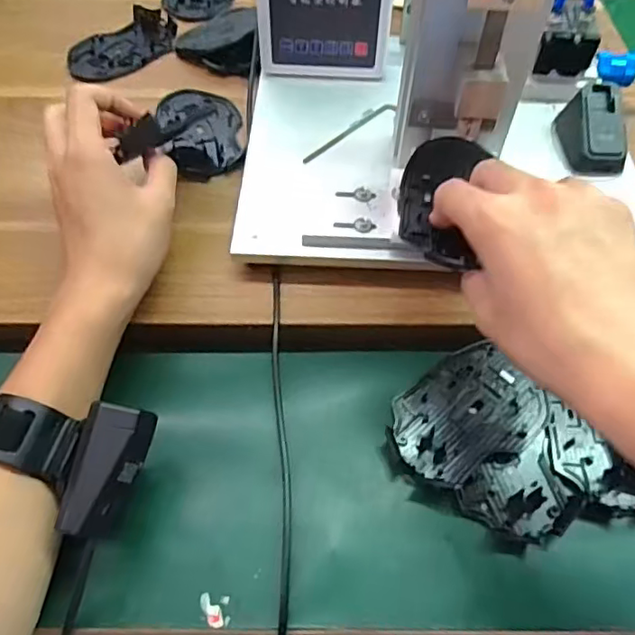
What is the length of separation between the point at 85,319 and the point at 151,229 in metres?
0.07

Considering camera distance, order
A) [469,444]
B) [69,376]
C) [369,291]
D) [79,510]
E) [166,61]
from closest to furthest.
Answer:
[79,510] < [69,376] < [469,444] < [369,291] < [166,61]

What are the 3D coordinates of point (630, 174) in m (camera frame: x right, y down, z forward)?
(0.238, -0.109, 0.438)

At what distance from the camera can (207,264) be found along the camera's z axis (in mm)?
415

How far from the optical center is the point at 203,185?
46.4 cm

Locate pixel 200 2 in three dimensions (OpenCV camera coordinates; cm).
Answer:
(-12.6, -34.1, 62.2)

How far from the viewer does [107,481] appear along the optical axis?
0.986ft

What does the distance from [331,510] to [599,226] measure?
219mm

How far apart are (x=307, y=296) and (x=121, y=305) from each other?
12.4cm

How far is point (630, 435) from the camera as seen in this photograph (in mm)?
232

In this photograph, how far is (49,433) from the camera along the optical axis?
31.3cm

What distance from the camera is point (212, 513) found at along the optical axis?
1.156ft

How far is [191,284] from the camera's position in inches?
15.90

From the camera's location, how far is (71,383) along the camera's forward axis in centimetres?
32.8

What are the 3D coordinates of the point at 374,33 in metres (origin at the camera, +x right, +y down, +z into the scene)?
(0.047, -0.233, 0.473)

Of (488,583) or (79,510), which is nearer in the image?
(79,510)

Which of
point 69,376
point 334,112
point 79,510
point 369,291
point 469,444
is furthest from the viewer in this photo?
point 334,112

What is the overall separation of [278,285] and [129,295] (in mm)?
103

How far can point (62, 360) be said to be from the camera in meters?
0.33

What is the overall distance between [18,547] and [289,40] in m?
0.42

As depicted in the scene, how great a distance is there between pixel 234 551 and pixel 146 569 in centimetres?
5.2

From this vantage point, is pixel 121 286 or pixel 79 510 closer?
pixel 79 510
